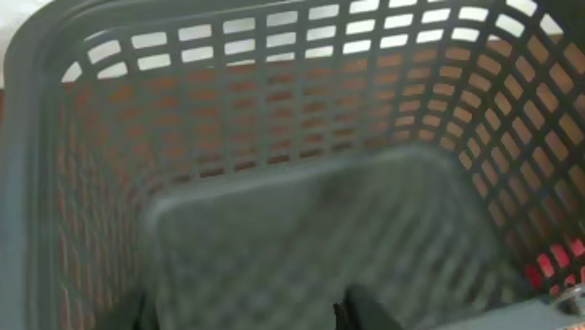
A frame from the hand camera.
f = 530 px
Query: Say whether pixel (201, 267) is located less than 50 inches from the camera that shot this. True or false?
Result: true
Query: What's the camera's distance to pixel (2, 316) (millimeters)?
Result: 233 millimeters or so.
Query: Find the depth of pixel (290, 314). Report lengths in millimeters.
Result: Depth: 501 millimeters.
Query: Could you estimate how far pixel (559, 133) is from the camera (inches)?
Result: Somewhere near 17.5 inches.
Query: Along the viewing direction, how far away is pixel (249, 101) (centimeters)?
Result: Looks like 48.6 centimeters.
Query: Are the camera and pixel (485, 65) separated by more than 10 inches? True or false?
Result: true
